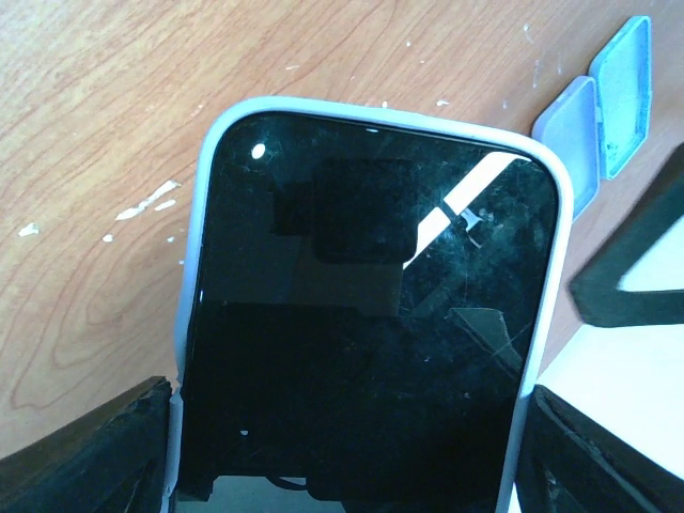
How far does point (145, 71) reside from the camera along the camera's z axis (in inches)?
7.31

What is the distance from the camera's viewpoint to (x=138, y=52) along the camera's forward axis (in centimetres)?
18.1

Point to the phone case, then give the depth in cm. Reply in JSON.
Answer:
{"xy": [198, 246], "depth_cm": 8.1}

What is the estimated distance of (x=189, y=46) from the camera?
7.53 inches

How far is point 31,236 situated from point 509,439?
209mm

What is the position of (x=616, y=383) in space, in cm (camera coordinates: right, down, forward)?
(38.2, 17.9, 57.6)

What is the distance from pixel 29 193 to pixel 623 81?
48.5 cm

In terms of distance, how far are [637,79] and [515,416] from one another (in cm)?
46.7

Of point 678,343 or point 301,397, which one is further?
point 678,343

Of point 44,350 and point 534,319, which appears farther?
point 44,350

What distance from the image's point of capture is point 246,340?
8.2 centimetres

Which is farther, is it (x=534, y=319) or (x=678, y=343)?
(x=678, y=343)

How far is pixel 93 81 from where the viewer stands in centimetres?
17.7

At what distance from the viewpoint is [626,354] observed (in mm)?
588

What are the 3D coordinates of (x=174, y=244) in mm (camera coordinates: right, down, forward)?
(-91, -6, 227)

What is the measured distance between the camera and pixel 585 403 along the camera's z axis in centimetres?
58.2

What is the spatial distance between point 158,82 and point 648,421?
2.172 ft

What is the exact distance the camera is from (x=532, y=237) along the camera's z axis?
0.268 feet
